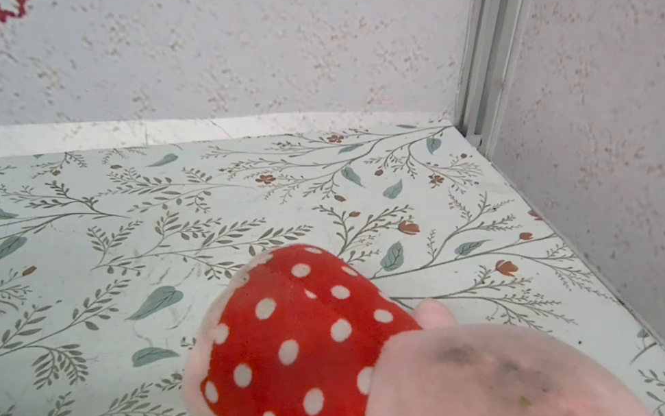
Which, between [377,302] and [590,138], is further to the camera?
[590,138]

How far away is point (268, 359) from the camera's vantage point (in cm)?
16.6

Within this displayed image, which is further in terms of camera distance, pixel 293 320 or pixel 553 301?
pixel 553 301

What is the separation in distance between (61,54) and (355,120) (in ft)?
0.903

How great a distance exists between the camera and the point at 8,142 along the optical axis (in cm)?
46.2

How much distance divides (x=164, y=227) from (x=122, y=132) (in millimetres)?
178

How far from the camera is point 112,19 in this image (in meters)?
0.439

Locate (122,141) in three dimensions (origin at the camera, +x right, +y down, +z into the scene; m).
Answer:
(-0.204, -0.057, 0.481)

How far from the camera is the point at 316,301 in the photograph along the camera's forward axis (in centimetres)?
17.5

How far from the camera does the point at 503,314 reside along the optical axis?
0.895ft

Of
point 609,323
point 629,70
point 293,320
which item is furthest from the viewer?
point 629,70

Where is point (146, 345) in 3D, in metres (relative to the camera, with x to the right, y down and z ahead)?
(-0.101, 0.071, 0.251)

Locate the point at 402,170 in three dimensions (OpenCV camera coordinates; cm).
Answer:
(6.5, -2.9, 42.0)

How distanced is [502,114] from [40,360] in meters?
0.469

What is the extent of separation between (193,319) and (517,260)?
0.715 feet

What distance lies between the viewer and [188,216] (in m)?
0.354

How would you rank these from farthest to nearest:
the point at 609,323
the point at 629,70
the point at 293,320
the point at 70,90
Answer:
the point at 70,90
the point at 629,70
the point at 609,323
the point at 293,320

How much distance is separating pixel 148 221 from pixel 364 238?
158mm

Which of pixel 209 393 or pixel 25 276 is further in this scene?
pixel 25 276

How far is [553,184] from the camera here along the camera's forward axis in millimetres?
436

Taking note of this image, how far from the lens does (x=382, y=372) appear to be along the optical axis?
151 mm

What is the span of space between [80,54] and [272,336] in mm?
379

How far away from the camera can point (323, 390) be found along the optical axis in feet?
0.512
